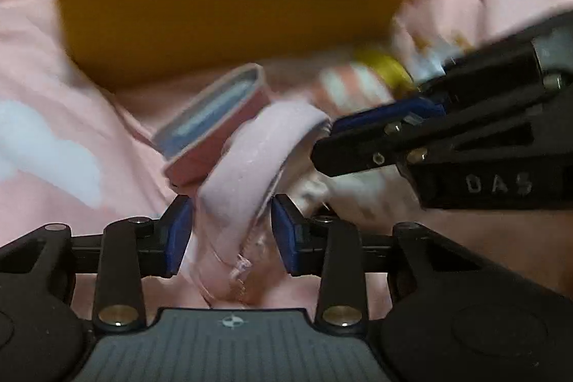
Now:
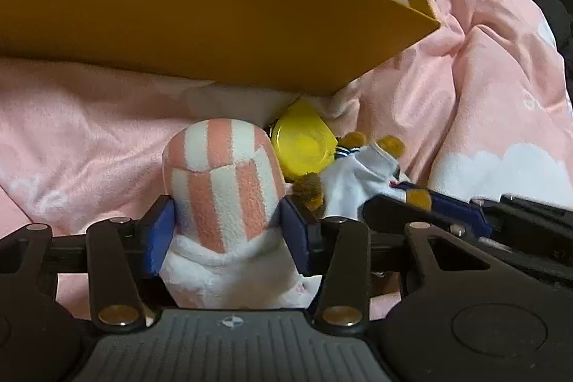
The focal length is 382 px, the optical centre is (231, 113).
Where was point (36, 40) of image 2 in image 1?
[166, 62]
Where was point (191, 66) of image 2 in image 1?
[278, 48]
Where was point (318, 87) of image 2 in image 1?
[370, 33]
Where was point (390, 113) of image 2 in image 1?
[436, 34]
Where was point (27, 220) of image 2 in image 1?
hidden
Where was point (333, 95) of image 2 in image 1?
[385, 35]
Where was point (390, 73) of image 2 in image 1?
[425, 5]
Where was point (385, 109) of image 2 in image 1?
[431, 32]
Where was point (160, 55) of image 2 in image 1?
[254, 46]
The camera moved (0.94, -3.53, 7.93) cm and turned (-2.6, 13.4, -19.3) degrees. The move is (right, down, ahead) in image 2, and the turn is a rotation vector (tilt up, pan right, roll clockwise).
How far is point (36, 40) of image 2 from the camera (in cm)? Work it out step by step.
Same point in image 1: (166, 62)
Lens distortion: too large to triangulate
Depth by eye ≈ 17.6 cm
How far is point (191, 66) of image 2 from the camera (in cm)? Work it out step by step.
Same point in image 1: (278, 48)
Lens distortion: small
Without the rotation = (278, 48) rotated by (2.6, -13.4, 19.3) degrees = (212, 35)
Disparity in y = 35 − 66 = -31 px
Pixels from centre = 35 − 113 = -78 px
Depth = (focal length × move down − pixels from centre × move ahead) ÷ disparity = (382 × (-3.53) − (-78) × 7.93) ÷ (-31) = (-1348.46 − (-618.54)) ÷ (-31) = -729.92 ÷ (-31) = 23.5 cm
